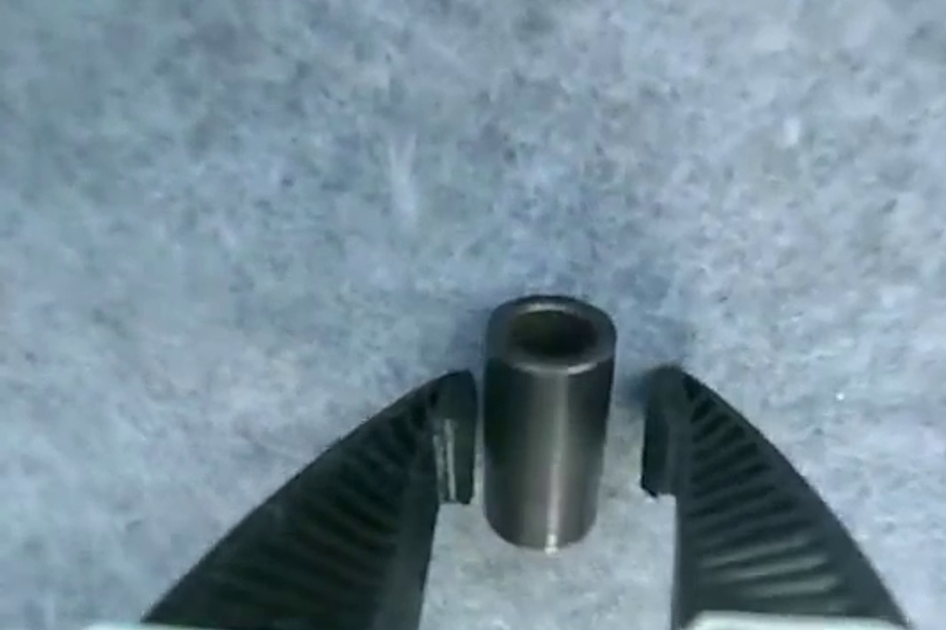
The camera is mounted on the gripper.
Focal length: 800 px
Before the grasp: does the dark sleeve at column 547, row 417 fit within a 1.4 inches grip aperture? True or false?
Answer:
true
